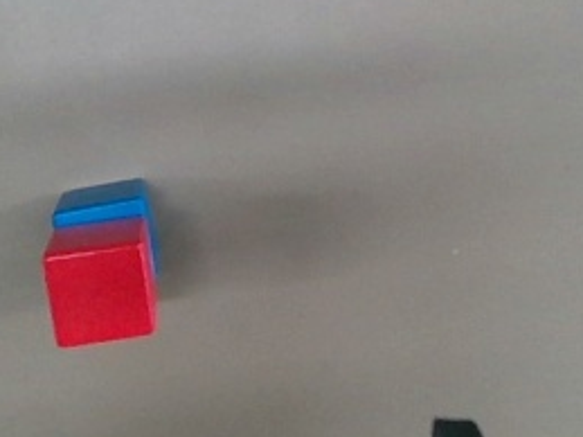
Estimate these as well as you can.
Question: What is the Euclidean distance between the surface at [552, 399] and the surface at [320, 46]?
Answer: 27.7cm

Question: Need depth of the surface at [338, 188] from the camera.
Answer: 53.1cm

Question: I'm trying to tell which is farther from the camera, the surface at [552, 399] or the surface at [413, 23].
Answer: The surface at [552, 399]

